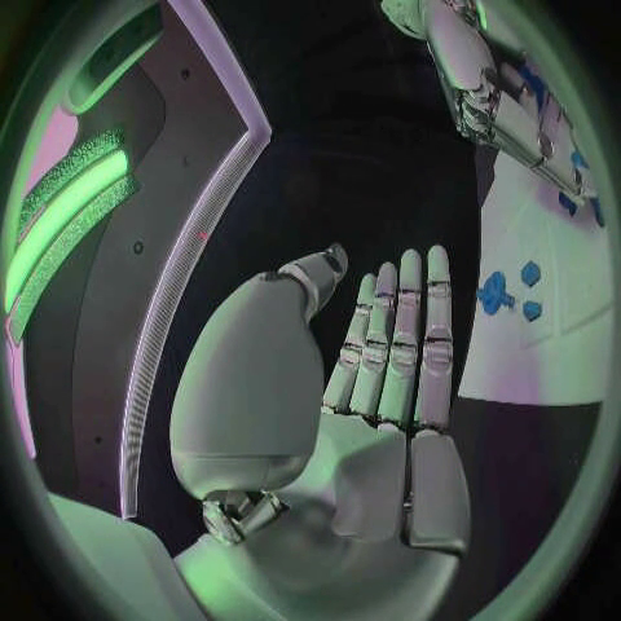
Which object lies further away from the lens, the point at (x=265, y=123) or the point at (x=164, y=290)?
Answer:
The point at (x=265, y=123).
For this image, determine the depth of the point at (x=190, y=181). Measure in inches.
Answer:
46.6 inches.
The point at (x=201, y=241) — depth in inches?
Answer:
54.2 inches.
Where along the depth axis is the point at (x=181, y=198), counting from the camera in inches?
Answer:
46.2 inches.
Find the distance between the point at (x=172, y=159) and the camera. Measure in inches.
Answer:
39.9 inches.
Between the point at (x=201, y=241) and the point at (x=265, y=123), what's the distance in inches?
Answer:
47.5 inches.
